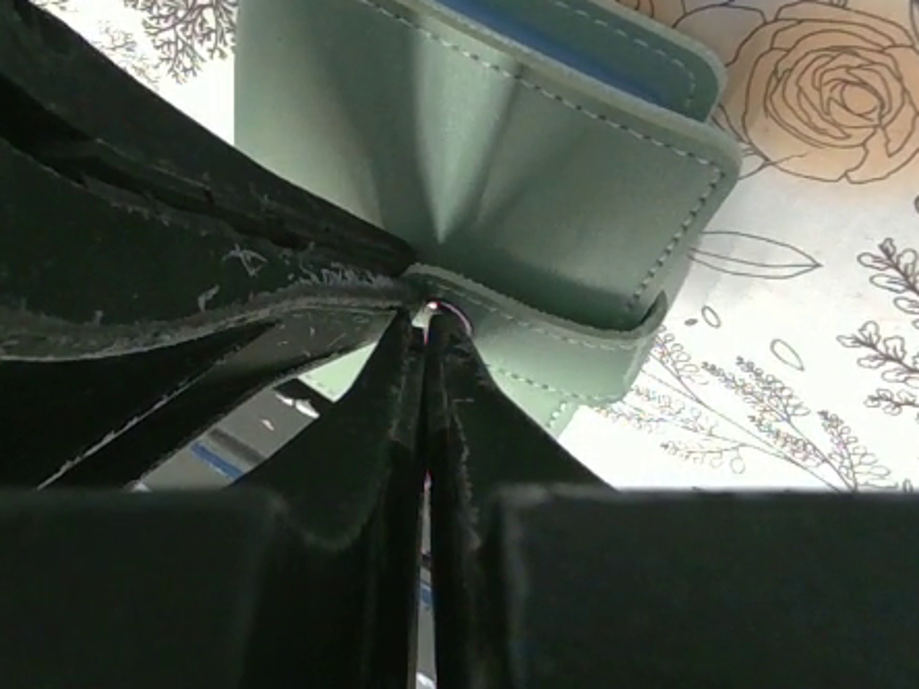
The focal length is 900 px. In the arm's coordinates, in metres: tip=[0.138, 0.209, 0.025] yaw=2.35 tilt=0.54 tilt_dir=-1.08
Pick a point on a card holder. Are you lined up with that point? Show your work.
Card holder: pixel (489, 160)
Where the gripper would land: (492, 247)
Gap right in the image: about 0.007 m
Gap up in the image: about 0.034 m
Image right, in the arm's axes = (cos(yaw), sin(yaw)) = (cos(2.35), sin(2.35)) = (-0.703, 0.711)
Image up, in the arm's axes = (-sin(yaw), cos(yaw)) = (-0.711, -0.703)
Move = gap right * image right + gap up * image up = 0.007 * (-0.703, 0.711) + 0.034 * (-0.711, -0.703) = (-0.029, -0.019) m
Goal = tip + move = (0.138, 0.209) + (-0.029, -0.019) = (0.109, 0.190) m
Length of the move = sqrt((-0.029)^2 + (-0.019)^2) = 0.035 m
Lined up (within 0.02 m)? 0.035 >= 0.02, so no
